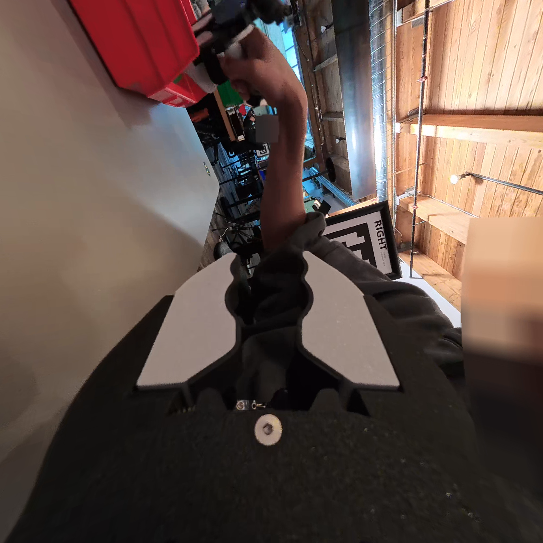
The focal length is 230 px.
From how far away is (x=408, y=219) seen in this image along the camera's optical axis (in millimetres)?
4346

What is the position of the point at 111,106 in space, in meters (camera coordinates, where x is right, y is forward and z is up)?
(-0.166, 0.236, 0.171)

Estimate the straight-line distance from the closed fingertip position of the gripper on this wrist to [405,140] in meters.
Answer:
4.79

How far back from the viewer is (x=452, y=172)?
10.827ft

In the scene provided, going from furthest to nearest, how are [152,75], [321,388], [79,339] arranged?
[152,75], [79,339], [321,388]

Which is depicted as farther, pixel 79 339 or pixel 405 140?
pixel 405 140

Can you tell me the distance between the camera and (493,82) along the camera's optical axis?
7.950ft

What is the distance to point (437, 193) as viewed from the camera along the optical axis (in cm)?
371.7

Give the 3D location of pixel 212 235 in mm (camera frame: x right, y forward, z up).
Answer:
(-727, 2797, 446)

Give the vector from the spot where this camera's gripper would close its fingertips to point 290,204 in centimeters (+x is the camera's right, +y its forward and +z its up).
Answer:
(3.6, 26.5, 11.1)

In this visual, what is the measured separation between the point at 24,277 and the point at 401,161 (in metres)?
4.96

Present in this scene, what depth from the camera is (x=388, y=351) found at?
0.230 feet

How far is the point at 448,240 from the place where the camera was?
3683 millimetres

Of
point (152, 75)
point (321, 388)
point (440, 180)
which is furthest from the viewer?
point (440, 180)

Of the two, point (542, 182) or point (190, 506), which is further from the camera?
point (542, 182)

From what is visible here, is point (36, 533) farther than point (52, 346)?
No

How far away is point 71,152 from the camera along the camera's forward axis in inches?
6.54

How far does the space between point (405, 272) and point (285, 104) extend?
187.84 inches

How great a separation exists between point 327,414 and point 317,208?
2.98m

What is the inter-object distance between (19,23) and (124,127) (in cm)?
9.3

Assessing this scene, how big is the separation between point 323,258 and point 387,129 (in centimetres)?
396.1

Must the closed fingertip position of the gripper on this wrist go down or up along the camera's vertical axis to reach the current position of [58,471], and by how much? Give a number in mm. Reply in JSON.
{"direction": "down", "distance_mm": 50}

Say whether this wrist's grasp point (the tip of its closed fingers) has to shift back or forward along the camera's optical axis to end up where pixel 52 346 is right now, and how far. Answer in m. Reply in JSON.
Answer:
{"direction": "back", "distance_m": 0.028}

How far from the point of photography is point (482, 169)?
9.404 ft

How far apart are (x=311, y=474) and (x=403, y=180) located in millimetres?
5068

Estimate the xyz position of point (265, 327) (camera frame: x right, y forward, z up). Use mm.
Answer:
(-10, 379, -93)

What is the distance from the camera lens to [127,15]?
223 mm
